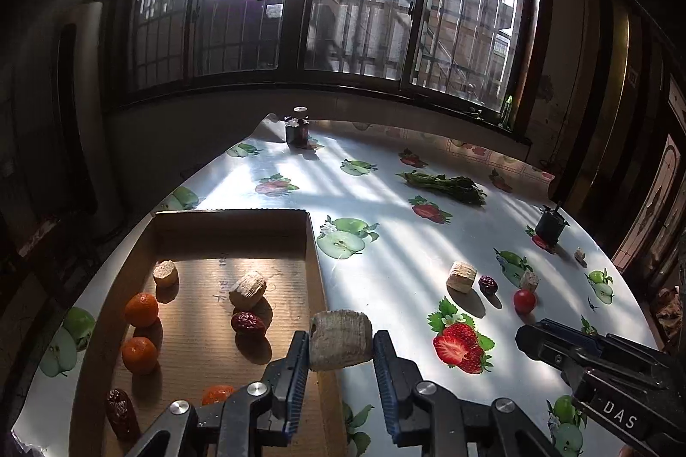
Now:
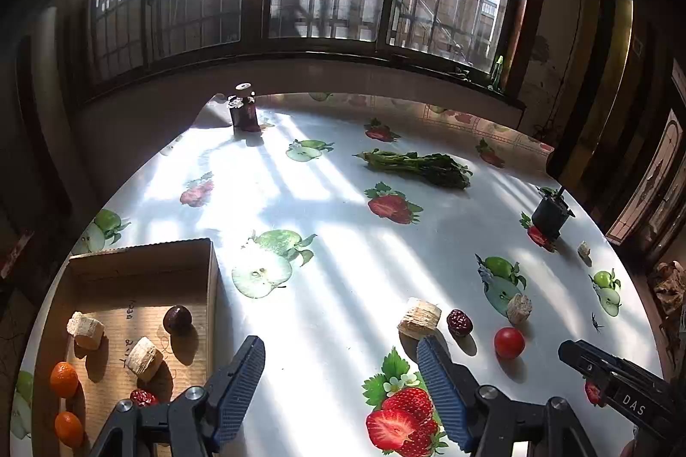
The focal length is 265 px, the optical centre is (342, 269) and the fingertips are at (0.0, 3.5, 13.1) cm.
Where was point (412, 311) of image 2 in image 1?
[457, 267]
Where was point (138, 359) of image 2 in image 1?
[248, 285]
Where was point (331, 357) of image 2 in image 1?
[402, 299]
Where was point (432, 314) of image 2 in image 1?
[471, 270]
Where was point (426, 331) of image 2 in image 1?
[467, 284]
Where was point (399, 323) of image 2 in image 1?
[447, 278]
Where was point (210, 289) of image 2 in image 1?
[309, 245]
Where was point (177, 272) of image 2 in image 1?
[268, 236]
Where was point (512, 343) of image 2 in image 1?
[527, 299]
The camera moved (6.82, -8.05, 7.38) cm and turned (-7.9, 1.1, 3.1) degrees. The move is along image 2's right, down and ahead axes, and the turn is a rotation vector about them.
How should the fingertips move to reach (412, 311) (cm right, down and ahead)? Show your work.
In image 1: (457, 267)
Lens distortion: small
Without the rotation = (457, 267) rotated by (7.9, -1.1, -3.1) degrees = (451, 224)
Parallax in y = 224 - 311 = -87 px
Pixels from centre = 224 - 269 = -45 px
Depth = (focal length * move down - pixels from centre * move ahead) / parallax = (265 * (-8.05) - (-45) * 7.38) / (-87) = (-2133.25 - (-332.1)) / (-87) = -1801.15 / (-87) = 20.7 cm
Right of the camera ~ 5.7 cm
Down from the camera ~ 3.4 cm
Offset = (right, down, depth) - fingertips = (5.7, 3.4, 20.7) - (0.0, 3.5, 13.1) = (5.7, -0.1, 7.6) cm
Between the fingers? no
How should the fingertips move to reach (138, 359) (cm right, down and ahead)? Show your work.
In image 1: (248, 285)
Lens distortion: too large to triangulate
Depth ~ 14.8 cm
Right of the camera ~ -15.5 cm
Down from the camera ~ 6.8 cm
Offset = (right, down, depth) - fingertips = (-15.5, 6.8, 14.8) - (0.0, 3.5, 13.1) = (-15.5, 3.3, 1.7) cm
Between the fingers? no
